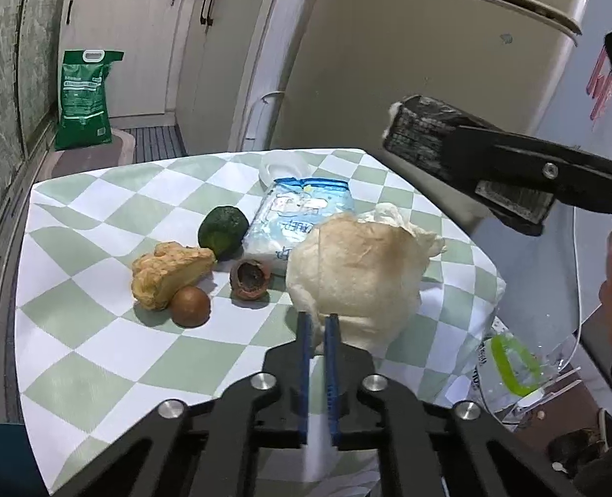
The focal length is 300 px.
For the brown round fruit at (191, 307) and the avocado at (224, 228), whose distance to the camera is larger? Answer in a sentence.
It's the avocado.
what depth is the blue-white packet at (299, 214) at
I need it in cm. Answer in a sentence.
I'd estimate 16.9 cm.
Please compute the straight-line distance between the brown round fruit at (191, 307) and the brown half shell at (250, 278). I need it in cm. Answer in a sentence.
It's about 3.5 cm.
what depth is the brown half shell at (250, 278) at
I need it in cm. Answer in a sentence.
The camera is 15.0 cm from the brown half shell at (250, 278).
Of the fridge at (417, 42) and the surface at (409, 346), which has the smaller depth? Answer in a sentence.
It's the surface at (409, 346).
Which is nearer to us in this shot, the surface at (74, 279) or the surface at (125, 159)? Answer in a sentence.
That would be the surface at (74, 279).
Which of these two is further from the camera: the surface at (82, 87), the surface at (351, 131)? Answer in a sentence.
The surface at (82, 87) is the more distant one.
